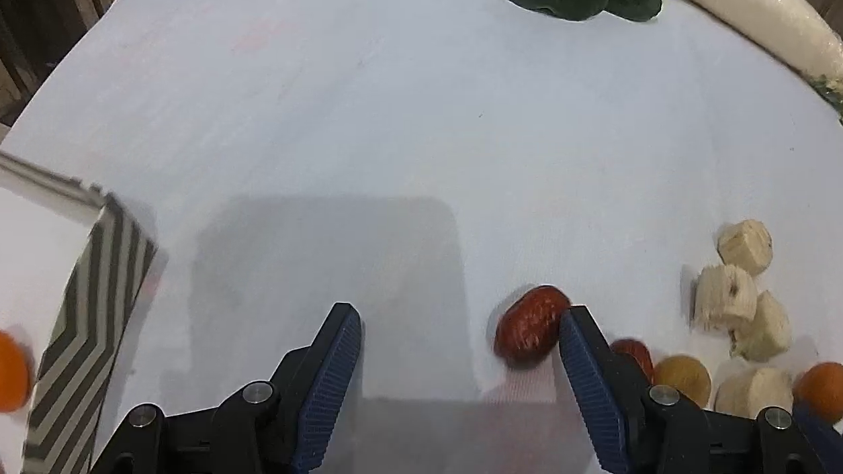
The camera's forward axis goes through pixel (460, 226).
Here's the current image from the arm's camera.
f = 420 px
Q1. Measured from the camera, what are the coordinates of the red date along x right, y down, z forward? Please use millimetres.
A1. (22, 34, 123)

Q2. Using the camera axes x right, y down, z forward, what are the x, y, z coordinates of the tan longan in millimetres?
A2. (74, 53, 114)

